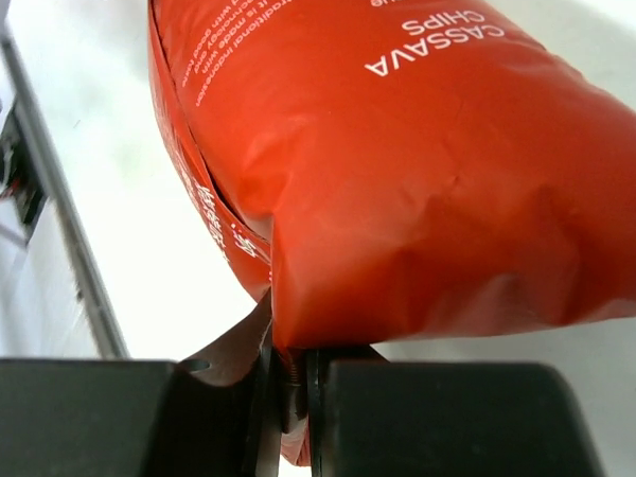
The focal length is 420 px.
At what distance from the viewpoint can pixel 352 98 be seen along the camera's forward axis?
93 mm

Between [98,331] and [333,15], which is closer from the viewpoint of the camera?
[333,15]

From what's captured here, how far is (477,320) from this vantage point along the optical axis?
93mm

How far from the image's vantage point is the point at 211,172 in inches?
4.67

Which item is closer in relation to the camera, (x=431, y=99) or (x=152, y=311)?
(x=431, y=99)

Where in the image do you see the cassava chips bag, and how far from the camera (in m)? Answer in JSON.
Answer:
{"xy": [404, 164], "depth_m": 0.083}

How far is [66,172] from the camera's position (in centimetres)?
49.8

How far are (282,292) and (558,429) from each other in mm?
58

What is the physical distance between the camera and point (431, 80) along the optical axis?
0.300 ft

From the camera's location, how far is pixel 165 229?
0.349 metres

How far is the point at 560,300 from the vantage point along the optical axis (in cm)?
8.8

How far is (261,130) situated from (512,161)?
2.18 inches

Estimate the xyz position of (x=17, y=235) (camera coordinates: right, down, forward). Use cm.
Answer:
(-44.4, -0.4, 60.8)

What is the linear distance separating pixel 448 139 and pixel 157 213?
0.321m

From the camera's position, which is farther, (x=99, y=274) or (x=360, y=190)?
(x=99, y=274)

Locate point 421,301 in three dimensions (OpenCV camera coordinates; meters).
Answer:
(0.020, 0.012, 0.081)

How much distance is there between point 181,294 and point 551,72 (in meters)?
0.296

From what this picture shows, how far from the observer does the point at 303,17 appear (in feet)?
0.351
